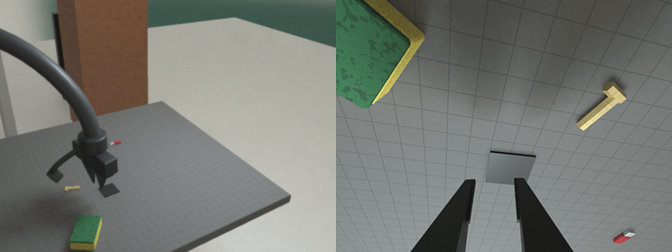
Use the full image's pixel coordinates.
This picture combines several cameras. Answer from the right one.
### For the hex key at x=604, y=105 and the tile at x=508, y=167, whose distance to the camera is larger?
The tile.

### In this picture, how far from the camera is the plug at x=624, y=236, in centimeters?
28.1 cm.

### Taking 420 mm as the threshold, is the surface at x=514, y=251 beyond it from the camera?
No.

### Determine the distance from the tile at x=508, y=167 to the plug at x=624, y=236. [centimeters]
25.4 cm.

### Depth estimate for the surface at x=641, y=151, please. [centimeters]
18.0 cm.

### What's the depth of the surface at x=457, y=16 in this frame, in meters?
0.108 m.

